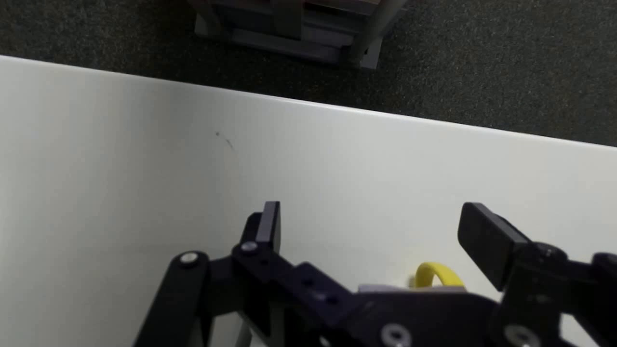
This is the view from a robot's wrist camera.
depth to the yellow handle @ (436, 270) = 26 centimeters
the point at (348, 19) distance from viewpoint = 91 centimeters
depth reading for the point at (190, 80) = 111 centimeters
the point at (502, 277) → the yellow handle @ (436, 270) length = 15 centimeters
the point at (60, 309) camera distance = 30 centimeters
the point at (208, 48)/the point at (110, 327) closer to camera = The point at (110, 327)
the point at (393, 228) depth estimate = 30 centimeters
